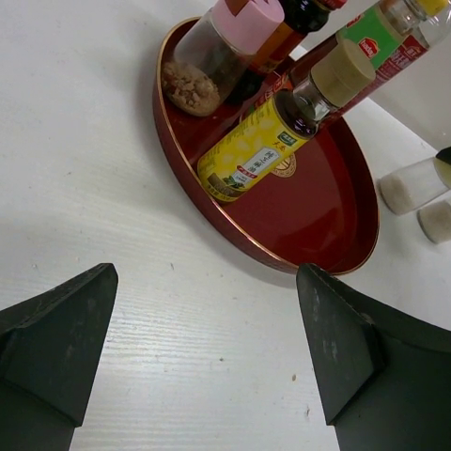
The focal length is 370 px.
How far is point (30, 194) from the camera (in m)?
0.220
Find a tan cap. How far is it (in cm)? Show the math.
Pixel: (346, 70)
Endpoints: (319, 91), (363, 52)
Size in pixels = √((363 - 319)² + (91 - 52)²) = 59 px
True size ≈ 3.3 cm
Depth = focal length · true size / size in pixels = 370 · 3.3 / 59 = 20.7 cm
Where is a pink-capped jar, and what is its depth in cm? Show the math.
Pixel: (211, 56)
Endpoints: (193, 26), (247, 68)
Size in pixels = √((247 - 193)² + (68 - 26)²) = 68 px
True size ≈ 5.3 cm
Depth = focal length · true size / size in pixels = 370 · 5.3 / 68 = 28.8 cm
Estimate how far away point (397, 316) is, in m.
0.089
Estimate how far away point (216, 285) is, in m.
0.278
